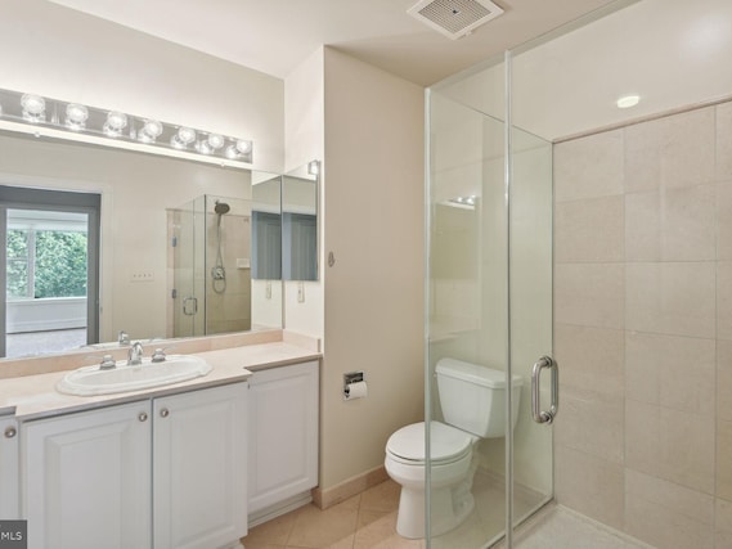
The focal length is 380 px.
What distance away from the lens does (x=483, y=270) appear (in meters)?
1.72

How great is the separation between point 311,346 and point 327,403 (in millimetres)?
335

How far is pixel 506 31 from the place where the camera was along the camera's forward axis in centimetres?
211

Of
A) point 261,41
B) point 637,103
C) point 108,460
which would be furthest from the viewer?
point 261,41

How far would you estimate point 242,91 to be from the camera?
7.78 ft

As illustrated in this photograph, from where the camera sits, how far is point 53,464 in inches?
51.2

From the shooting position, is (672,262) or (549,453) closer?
(672,262)

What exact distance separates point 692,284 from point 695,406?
1.61 ft

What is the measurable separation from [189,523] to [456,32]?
104 inches

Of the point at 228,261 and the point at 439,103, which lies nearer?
the point at 439,103

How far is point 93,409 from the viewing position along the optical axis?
138cm

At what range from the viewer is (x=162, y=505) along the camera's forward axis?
151 cm

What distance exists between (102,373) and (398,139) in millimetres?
2155

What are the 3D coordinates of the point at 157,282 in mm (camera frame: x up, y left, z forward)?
(-43, 1137, 2039)

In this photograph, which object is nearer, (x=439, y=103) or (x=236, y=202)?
(x=439, y=103)

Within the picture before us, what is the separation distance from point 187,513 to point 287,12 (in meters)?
2.34

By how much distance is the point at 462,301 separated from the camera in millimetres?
1780

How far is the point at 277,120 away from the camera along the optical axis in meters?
2.50

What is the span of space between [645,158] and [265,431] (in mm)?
2157

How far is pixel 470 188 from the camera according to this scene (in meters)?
1.75

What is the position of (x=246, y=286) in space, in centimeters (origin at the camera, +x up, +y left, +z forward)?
(-7, 75, 237)

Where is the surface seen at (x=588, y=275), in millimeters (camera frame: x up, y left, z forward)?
(-7, -1044, 1850)

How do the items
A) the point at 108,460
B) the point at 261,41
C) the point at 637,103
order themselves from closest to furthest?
the point at 108,460 < the point at 637,103 < the point at 261,41
